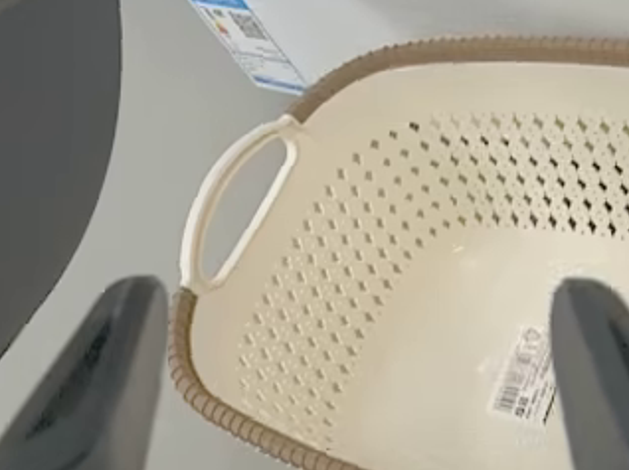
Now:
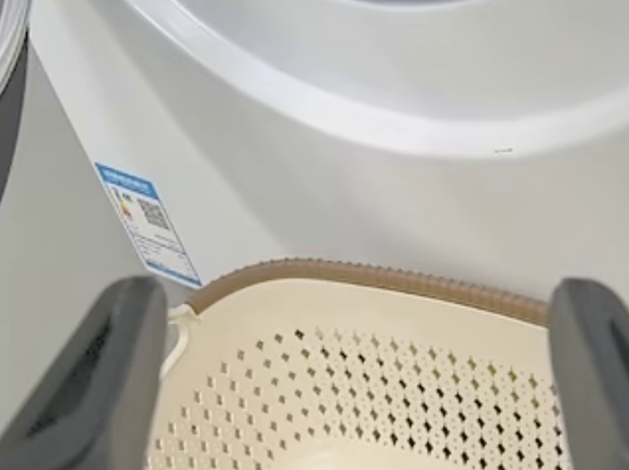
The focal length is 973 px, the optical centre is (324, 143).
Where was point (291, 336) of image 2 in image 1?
[407, 130]
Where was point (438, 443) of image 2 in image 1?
[583, 217]
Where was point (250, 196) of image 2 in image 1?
out of view
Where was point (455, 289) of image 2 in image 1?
[577, 48]
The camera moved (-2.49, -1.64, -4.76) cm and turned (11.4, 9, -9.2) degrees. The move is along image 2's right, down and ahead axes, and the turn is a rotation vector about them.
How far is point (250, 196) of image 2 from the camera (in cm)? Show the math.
Same point in image 1: out of view, so can't triangulate
Depth ≈ 60.6 cm
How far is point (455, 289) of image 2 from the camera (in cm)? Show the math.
Same point in image 1: (577, 48)
Lens distortion: small
Without the rotation = (577, 48) rotated by (-11.4, -9, 9.2) degrees = (416, 270)
Disparity in x = 416 - 455 = -39 px
Pixels from centre = 416 - 324 = 92 px
Depth = (focal length × move right - pixels from centre × move ahead) / disparity = (973 × (-2.49) - 92 × (-4.76)) / (-39) = (-2422.77 - (-437.92)) / (-39) = -1984.85 / (-39) = 50.9 cm
